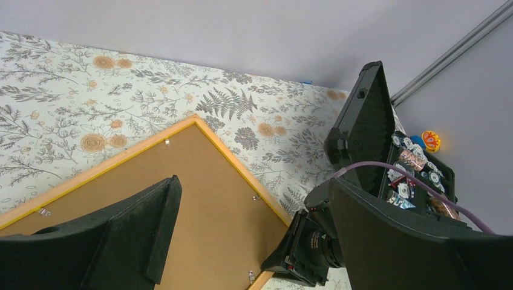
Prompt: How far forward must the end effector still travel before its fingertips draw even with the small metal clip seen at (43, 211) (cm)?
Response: Something like 9.1 cm.

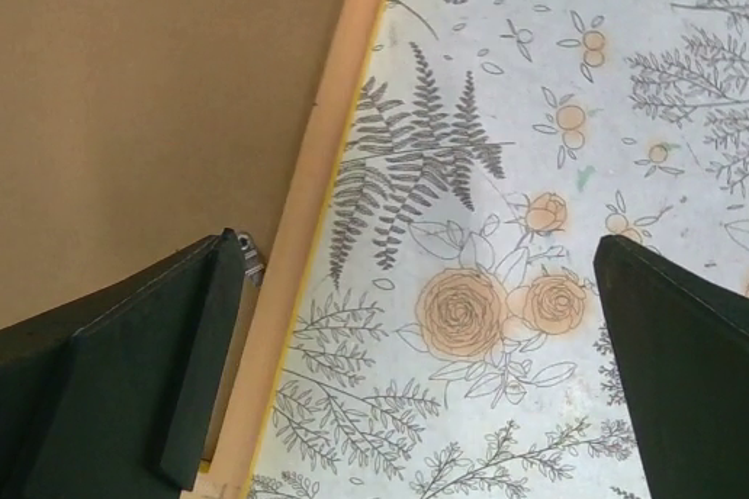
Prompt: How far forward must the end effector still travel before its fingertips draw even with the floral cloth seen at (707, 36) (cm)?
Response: Something like 14.6 cm.

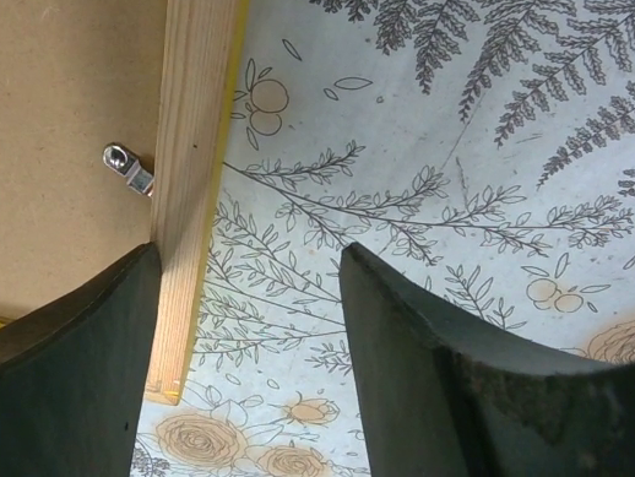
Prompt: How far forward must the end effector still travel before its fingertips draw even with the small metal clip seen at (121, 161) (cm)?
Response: Something like 2.2 cm.

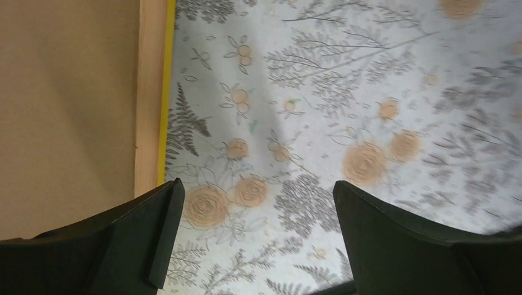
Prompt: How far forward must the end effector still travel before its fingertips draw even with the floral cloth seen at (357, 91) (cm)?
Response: Something like 10.6 cm.

